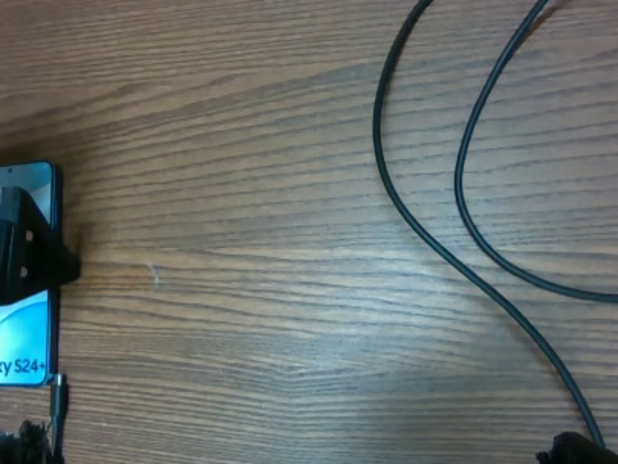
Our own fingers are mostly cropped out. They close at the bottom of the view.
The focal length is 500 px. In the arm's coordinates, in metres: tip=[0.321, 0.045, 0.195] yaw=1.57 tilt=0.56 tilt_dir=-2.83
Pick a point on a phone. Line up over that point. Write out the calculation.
Phone: at (9, 334)
Where the gripper would land: (376, 367)
Gap right in the picture ≈ -0.248 m
Gap up in the picture ≈ 0.016 m
Picture right, in the arm's axes = (cos(yaw), sin(yaw)) = (cos(1.57), sin(1.57)) = (0.001, 1.000)
Picture up, in the arm's axes = (-sin(yaw), cos(yaw)) = (-1.000, 0.001)
Move = gap right × picture right + gap up × picture up = -0.248 × (0.001, 1.000) + 0.016 × (-1.000, 0.001) = (-0.016, -0.248) m
Target = tip + move = (0.321, 0.045) + (-0.016, -0.248) = (0.305, -0.203) m
Distance to move = √((-0.016)² + (-0.248)²) = 0.249 m
Lined up before moving (within 0.02 m)? 0.249 ≥ 0.02, so no
